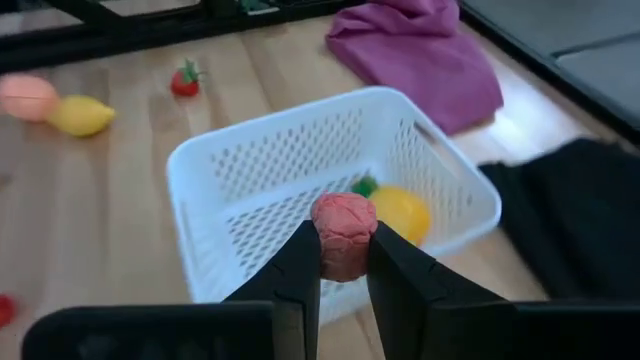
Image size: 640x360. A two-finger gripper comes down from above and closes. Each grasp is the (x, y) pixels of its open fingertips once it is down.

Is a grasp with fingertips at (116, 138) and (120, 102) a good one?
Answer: No

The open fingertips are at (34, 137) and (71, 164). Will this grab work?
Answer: No

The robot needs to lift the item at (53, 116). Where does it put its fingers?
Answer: [[43, 131], [127, 112]]

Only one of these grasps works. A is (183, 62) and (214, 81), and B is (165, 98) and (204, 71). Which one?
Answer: B

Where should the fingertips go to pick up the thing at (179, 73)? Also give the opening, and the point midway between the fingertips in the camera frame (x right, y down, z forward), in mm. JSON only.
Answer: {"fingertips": [[162, 83], [213, 86]], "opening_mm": 66, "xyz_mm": [-166, -119, 410]}

